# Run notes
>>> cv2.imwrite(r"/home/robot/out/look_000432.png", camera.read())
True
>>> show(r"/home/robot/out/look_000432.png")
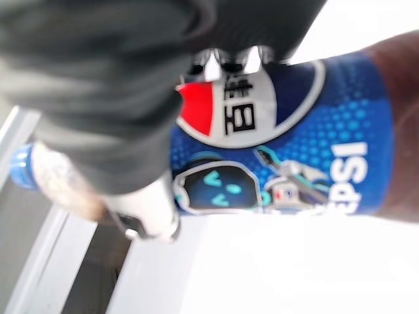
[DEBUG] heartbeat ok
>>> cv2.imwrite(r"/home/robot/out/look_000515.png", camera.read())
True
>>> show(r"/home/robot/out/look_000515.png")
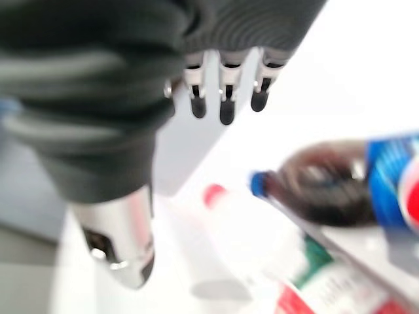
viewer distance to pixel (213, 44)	0.07 m
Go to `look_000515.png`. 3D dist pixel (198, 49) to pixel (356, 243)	0.18 m
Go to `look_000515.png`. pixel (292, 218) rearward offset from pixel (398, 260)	0.05 m
